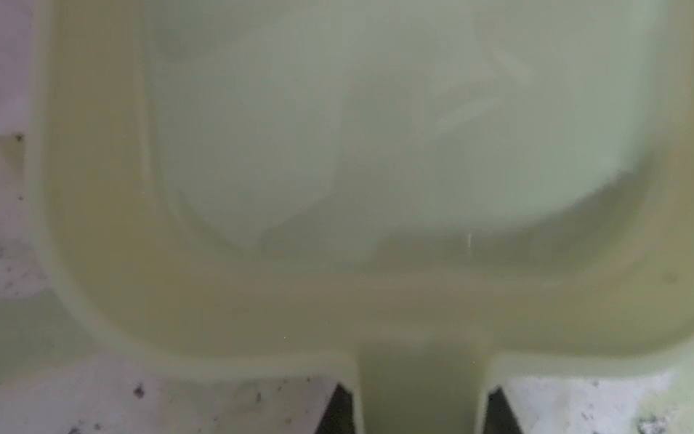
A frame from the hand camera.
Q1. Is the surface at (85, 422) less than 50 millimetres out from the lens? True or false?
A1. False.

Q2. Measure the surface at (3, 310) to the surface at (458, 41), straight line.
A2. It's about 109 millimetres.

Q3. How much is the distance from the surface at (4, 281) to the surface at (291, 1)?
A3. Close to 82 millimetres.

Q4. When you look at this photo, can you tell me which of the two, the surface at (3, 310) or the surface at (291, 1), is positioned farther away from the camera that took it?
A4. The surface at (3, 310), I'd say.

